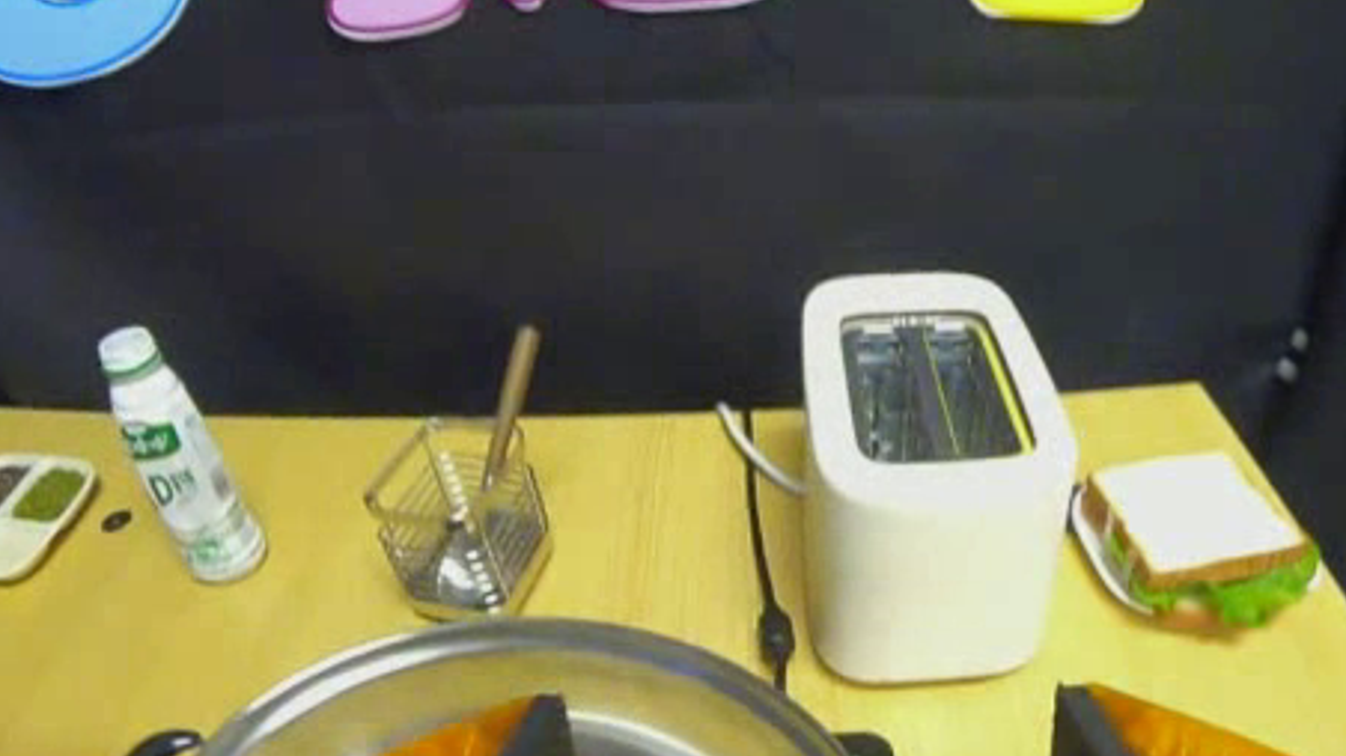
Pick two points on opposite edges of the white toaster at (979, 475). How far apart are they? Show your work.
True span ≈ 12.5 cm
Edge pixels: (807, 479), (1075, 474)
Span in the image = √((1075 − 807)² + (479 − 474)²) = 268 px
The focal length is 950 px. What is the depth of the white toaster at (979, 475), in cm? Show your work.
Distance from the camera = focal length × true span ÷ span in the image = 950 × 12.5 ÷ 268 = 44.3 cm
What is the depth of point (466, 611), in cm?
53.5
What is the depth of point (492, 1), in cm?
71.9
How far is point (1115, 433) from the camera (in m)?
0.710
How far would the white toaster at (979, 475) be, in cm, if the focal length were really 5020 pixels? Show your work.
Distance from the camera = focal length × true span ÷ span in the image = 5020 × 12.5 ÷ 268 = 234.1 cm
